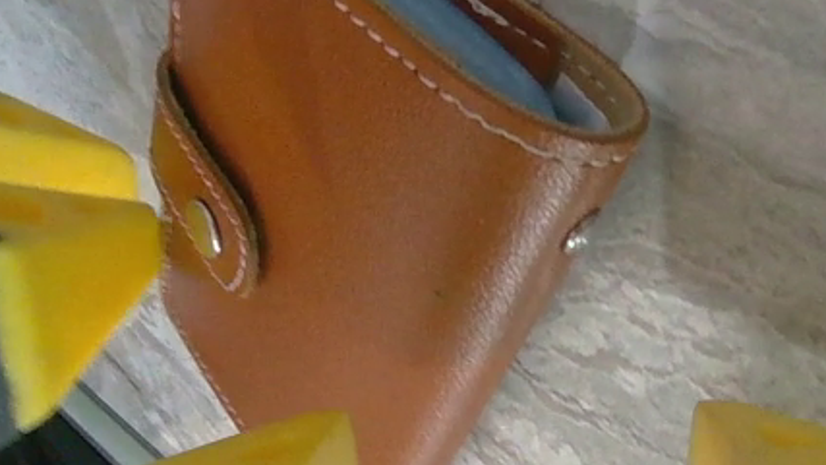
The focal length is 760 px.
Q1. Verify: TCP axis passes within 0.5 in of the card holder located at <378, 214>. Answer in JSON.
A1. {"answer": false}

